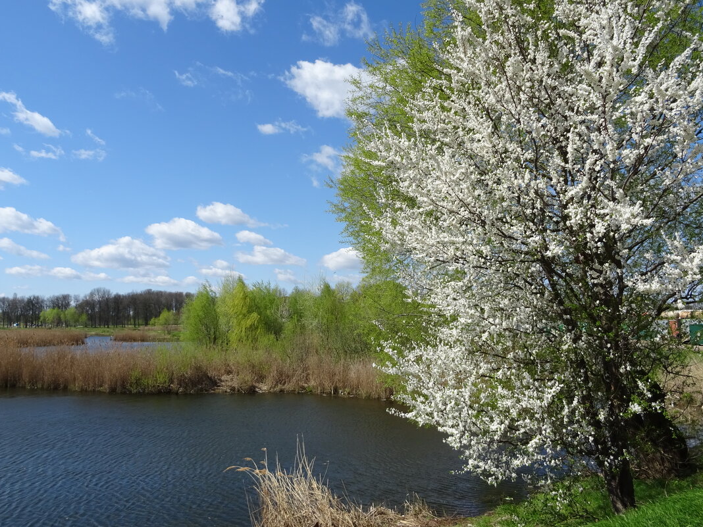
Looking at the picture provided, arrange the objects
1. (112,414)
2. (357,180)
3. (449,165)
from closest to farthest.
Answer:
(449,165)
(357,180)
(112,414)

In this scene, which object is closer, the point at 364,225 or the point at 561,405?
the point at 561,405

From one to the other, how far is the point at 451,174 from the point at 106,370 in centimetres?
1961

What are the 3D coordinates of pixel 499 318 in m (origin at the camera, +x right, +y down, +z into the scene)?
(1.46, 0.55, 4.71)

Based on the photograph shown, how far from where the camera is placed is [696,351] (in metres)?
4.78

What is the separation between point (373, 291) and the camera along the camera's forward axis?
44.5 feet

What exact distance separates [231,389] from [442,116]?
58.3 feet

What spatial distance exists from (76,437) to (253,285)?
18.1m

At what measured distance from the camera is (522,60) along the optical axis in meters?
5.28

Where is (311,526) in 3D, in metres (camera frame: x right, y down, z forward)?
(-0.50, 3.30, 5.98)

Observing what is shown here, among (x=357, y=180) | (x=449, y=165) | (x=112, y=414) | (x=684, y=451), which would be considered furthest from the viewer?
(x=112, y=414)

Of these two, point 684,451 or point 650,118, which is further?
point 684,451

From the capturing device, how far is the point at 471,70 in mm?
5306

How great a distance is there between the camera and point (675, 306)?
4403 millimetres

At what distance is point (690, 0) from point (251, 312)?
2506 centimetres

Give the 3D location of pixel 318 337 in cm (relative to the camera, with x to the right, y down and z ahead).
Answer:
(-156, 353, 2284)

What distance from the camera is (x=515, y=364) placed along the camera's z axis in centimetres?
474

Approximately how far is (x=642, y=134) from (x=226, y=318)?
25.9 metres

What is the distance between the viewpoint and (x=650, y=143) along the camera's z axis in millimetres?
4112

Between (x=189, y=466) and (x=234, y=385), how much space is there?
10444mm

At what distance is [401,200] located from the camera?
9.52 meters

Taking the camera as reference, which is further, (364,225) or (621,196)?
(364,225)

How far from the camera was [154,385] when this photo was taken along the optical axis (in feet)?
65.6
